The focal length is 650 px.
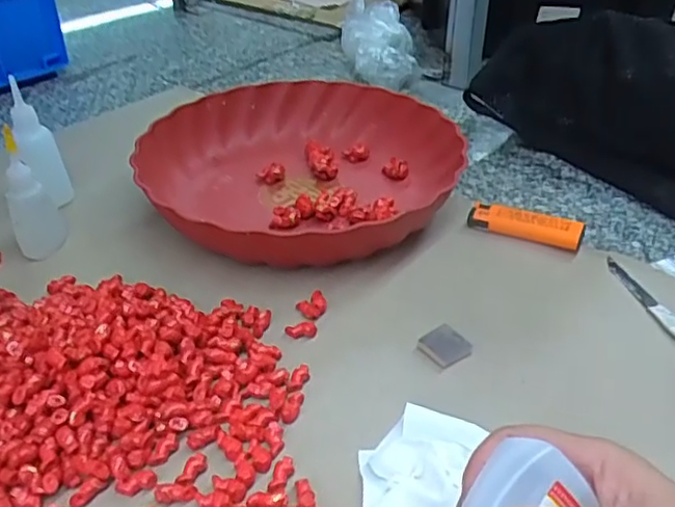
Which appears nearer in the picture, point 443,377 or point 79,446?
point 79,446

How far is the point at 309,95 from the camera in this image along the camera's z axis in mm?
602

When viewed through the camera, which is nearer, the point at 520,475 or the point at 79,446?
the point at 520,475

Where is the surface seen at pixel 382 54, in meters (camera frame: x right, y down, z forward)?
(0.049, -0.214, 0.698)

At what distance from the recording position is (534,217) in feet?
1.547

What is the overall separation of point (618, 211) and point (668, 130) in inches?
2.72

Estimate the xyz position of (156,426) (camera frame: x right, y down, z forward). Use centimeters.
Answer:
(-9.2, 8.8, 33.1)

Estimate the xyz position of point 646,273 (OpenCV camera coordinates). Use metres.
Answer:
(0.207, 0.014, 0.435)

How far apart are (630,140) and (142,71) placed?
538 millimetres

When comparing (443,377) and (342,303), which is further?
(342,303)

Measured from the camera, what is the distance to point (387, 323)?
40.1cm

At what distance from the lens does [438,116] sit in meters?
0.539

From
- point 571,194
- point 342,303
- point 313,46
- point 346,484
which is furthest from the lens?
point 313,46

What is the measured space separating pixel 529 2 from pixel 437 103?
0.614 ft

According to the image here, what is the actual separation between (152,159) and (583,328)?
0.334 metres

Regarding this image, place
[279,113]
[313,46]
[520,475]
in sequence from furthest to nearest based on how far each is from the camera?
[313,46] > [279,113] > [520,475]

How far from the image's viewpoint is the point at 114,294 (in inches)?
15.76

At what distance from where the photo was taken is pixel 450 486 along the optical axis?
279 mm

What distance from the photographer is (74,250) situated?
485 mm

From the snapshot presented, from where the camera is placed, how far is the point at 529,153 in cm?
58.2

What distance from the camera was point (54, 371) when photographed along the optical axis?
1.100 feet

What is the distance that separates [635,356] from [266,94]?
38.4cm
